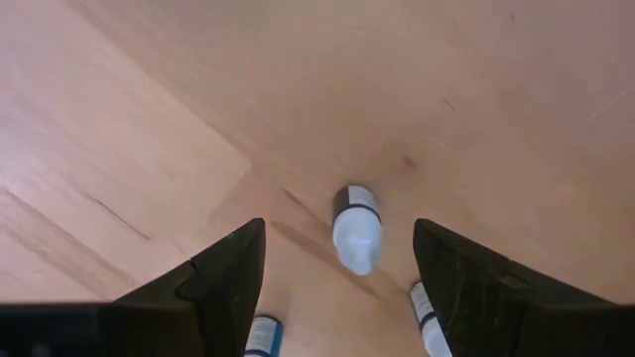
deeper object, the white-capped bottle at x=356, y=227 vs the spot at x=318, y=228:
the spot at x=318, y=228
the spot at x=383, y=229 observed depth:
15 cm
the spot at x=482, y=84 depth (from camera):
12 cm
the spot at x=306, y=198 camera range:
14 cm
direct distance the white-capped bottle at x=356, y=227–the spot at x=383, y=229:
3 cm
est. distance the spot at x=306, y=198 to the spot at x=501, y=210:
8 cm
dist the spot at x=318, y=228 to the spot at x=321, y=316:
5 cm
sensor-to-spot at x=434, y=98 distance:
13 cm
